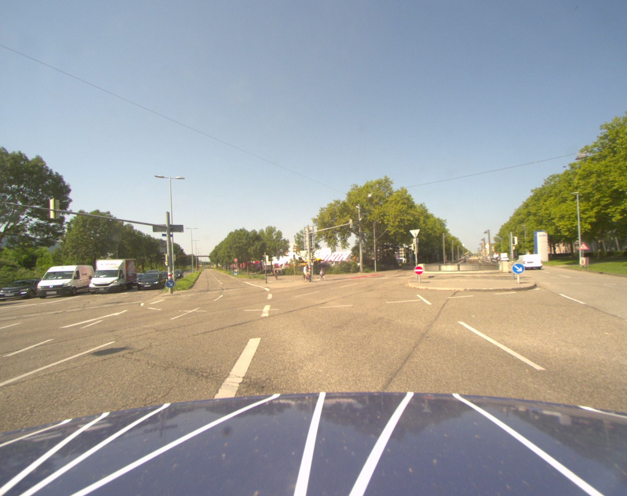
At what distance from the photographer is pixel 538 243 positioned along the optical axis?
48.5 m

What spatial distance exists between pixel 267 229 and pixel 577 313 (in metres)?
49.4

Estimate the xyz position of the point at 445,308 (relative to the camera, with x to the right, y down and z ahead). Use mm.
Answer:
(4850, 2214, 9225)

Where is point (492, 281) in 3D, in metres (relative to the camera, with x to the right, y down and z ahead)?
(13.59, 2.49, 19.05)

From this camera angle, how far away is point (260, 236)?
45.7m

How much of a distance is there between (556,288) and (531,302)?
251 inches

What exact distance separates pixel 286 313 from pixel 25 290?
81.0 feet

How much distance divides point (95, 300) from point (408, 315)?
21246mm

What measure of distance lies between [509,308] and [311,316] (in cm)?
701

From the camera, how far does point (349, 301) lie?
1226 centimetres

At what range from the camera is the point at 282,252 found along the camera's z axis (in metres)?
50.5

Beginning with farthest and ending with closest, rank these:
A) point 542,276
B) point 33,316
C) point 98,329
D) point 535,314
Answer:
point 542,276, point 33,316, point 98,329, point 535,314

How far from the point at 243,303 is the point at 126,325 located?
16.7 ft

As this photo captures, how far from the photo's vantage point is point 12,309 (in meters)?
15.6

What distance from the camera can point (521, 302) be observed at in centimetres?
1003

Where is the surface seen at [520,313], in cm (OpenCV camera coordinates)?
(664, 208, 794)

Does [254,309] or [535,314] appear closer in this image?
[535,314]

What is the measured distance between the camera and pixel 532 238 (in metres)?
53.5

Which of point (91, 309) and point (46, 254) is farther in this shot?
point (46, 254)

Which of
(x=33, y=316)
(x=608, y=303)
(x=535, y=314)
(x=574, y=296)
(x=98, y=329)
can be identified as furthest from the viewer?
(x=33, y=316)

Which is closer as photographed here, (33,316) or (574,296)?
(574,296)

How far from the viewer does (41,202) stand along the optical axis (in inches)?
974

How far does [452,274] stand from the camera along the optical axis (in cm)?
2493
